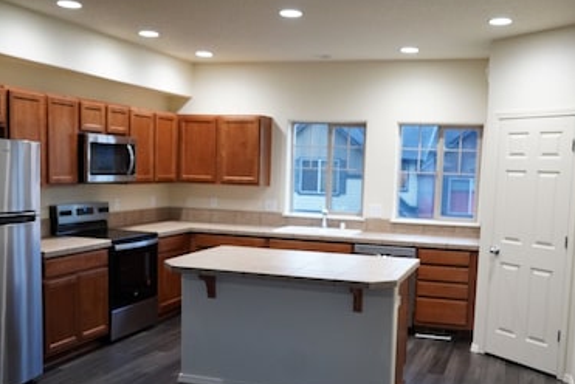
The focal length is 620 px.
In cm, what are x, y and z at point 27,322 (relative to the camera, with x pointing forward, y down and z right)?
(414, 87, -171)

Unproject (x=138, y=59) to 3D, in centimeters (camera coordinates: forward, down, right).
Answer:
(613, -125, -141)

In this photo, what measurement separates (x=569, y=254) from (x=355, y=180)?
2660 mm

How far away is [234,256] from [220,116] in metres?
2.56

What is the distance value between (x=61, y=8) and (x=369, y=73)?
9.92ft

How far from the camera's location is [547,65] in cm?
467

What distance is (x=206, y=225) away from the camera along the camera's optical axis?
685 centimetres

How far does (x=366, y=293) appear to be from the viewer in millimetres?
3829

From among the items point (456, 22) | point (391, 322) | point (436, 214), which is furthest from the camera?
point (436, 214)

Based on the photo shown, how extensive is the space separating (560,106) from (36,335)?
4.06 metres

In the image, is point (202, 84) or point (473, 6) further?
point (202, 84)

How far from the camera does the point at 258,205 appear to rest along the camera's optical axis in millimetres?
6929

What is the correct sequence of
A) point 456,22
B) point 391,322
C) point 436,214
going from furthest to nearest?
point 436,214 → point 456,22 → point 391,322

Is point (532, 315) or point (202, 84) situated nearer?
point (532, 315)

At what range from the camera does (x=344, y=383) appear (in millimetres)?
3923

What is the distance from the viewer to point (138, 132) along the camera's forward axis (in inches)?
243

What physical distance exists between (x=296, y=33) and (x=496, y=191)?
207cm

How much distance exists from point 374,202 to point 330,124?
38.4 inches

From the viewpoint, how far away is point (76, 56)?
5297 mm

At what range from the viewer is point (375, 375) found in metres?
3.85

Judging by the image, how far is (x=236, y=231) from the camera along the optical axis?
6.31 m

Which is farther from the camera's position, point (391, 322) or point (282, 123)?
point (282, 123)

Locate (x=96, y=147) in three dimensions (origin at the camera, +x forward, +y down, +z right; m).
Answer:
(5.48, -0.37, -1.63)
